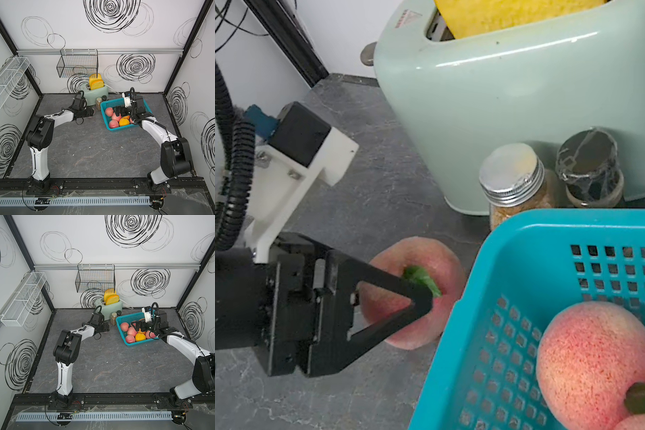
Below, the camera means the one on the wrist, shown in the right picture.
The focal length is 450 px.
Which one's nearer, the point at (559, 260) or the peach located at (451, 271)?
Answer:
The point at (559, 260) is the nearer one.
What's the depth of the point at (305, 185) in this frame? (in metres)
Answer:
Roughly 0.308 metres from the viewpoint.
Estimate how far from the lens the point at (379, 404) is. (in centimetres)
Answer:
Roughly 37.5 centimetres.
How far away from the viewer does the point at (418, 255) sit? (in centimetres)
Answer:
It's roughly 34.8 centimetres from the lens.
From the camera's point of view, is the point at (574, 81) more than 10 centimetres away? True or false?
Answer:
True
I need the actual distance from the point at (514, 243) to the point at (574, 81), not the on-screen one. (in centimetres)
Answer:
Straight line: 10.8 centimetres.
